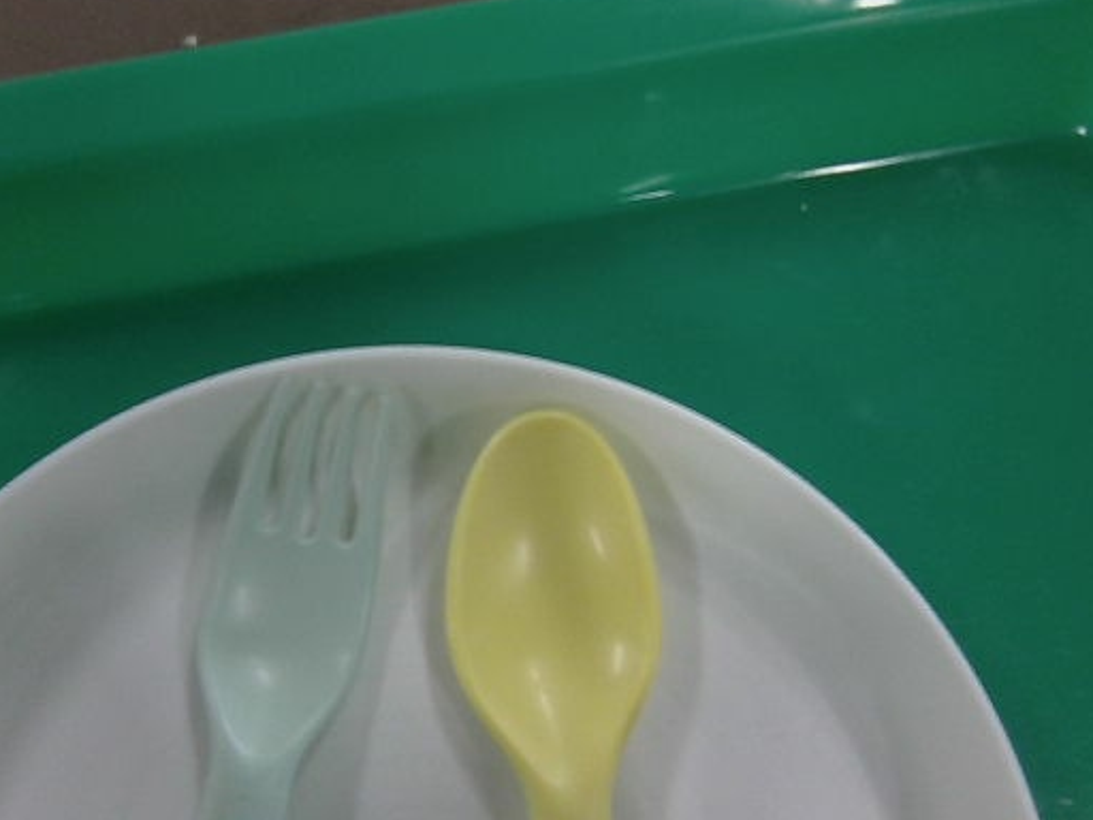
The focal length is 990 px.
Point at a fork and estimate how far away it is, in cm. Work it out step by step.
Location: (289, 598)
Opposite edges: (198, 672), (334, 708)
Size in pixels = sqrt((334 - 198)**2 + (708 - 672)**2) = 141 px
Actual size ~ 2.1 cm
Depth = focal length * actual size / size in pixels = 990 * 2.1 / 141 = 14.7 cm
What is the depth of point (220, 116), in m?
0.143
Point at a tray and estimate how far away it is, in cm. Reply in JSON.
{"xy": [854, 212], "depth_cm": 17.6}
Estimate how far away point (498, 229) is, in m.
0.174
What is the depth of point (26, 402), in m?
0.168
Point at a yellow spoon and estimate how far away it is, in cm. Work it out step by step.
Location: (556, 613)
Opposite edges: (470, 701), (641, 701)
Size in pixels = 641 - 470 = 171 px
Actual size ~ 2.6 cm
Depth = focal length * actual size / size in pixels = 990 * 2.6 / 171 = 15.1 cm
